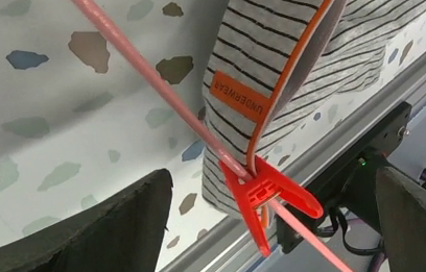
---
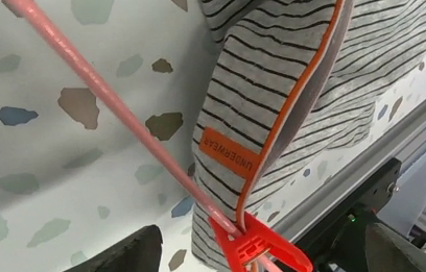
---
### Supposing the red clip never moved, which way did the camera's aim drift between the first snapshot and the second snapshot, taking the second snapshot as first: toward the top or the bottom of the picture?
the bottom

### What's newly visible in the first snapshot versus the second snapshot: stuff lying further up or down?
down

